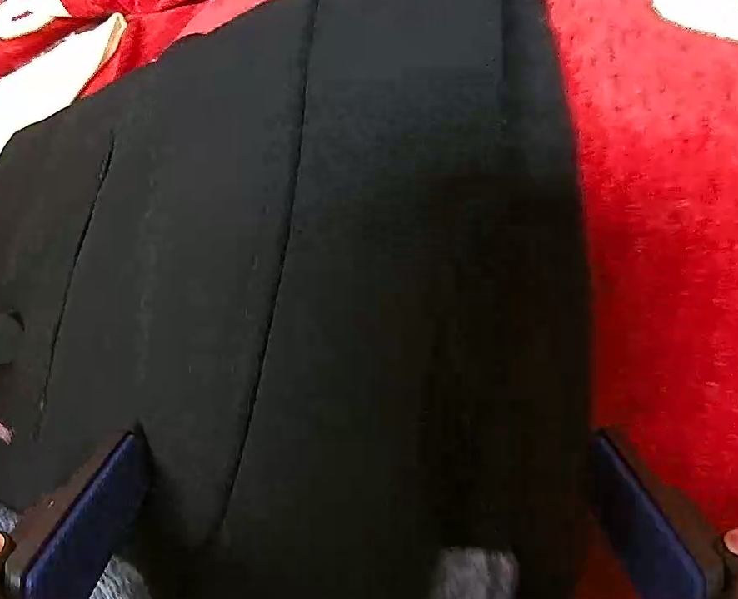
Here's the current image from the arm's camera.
Is the distance from the camera to the point at [132, 338] greater than the distance to the point at [16, 104]?
no
What's the camera's distance to the point at [32, 101] (millimeters)?
The range from the camera to the point at [32, 101] is 412 millimeters.
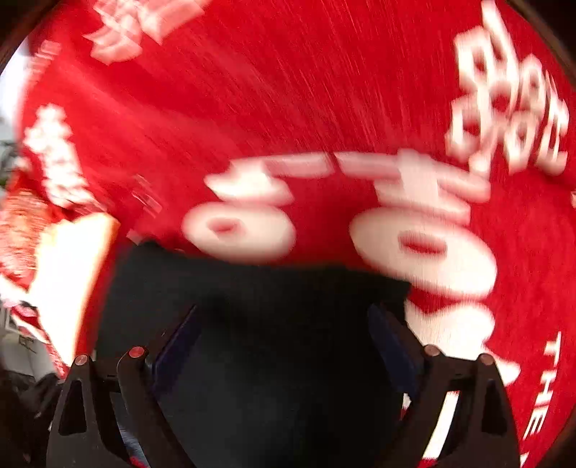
Is the distance from the camera to the point at [183, 213] greater than the distance to the point at [304, 124]?
yes
What's the camera's distance to the point at [192, 286] (millimeters)?
The range from the camera to the point at [192, 286] is 147 millimeters.
